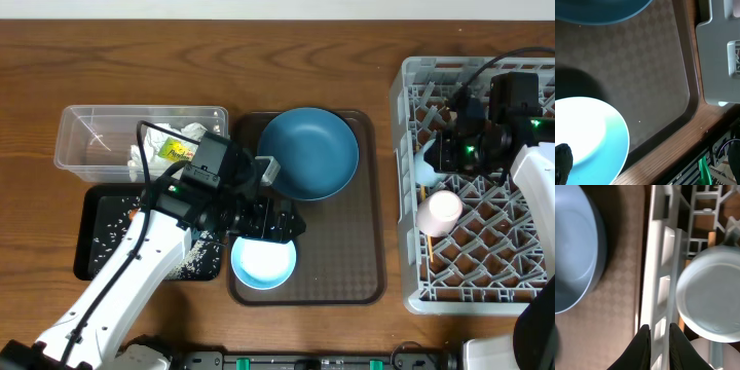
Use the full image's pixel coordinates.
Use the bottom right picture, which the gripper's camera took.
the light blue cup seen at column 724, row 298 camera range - 96 mm
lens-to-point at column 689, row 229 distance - 185 mm
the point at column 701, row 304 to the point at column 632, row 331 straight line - 170 mm
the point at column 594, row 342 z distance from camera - 282 mm
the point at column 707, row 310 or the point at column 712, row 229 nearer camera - the point at column 707, row 310
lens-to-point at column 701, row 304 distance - 102 mm
